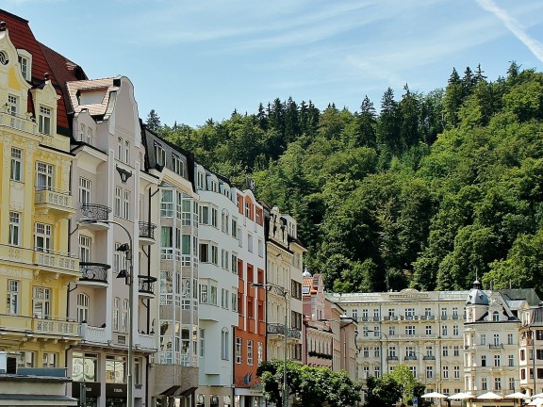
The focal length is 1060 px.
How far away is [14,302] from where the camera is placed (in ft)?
151

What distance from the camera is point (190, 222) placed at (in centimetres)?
6524

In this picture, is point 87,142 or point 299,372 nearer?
point 87,142

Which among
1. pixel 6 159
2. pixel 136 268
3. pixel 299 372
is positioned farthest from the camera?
pixel 299 372

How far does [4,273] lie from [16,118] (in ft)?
22.5

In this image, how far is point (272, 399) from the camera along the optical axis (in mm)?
64170

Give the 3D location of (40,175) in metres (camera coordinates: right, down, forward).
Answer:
(-10.67, -1.29, 48.30)

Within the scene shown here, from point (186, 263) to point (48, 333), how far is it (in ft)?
61.3

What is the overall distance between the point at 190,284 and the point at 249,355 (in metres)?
13.5

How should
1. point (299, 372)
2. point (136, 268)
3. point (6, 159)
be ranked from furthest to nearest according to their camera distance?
point (299, 372) > point (136, 268) > point (6, 159)

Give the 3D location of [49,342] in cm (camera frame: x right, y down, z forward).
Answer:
(-1003, 629, 4730)

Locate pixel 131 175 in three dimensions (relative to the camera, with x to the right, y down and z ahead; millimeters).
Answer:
(-7520, -1496, 56574)

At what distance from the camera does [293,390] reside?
63.6 m

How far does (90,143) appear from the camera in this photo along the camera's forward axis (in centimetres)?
5314

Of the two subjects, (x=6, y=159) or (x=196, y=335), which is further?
(x=196, y=335)

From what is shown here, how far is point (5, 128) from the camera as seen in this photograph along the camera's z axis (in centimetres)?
4523

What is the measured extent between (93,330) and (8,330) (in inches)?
279

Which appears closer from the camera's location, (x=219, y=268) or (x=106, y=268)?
(x=106, y=268)

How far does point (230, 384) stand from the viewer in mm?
71193

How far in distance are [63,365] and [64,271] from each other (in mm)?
4391

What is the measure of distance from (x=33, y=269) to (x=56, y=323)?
2.62 m

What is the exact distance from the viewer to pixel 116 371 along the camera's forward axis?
176 feet

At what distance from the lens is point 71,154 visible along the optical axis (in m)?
50.4
